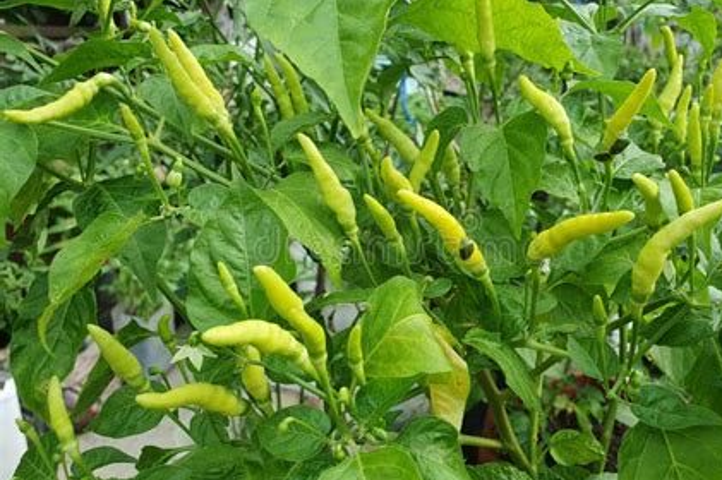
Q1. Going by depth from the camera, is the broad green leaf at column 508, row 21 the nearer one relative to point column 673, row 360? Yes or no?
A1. Yes

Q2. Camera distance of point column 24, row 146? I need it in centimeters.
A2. Approximately 46.3 centimeters

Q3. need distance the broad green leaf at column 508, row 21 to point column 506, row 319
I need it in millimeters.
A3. Approximately 113 millimeters

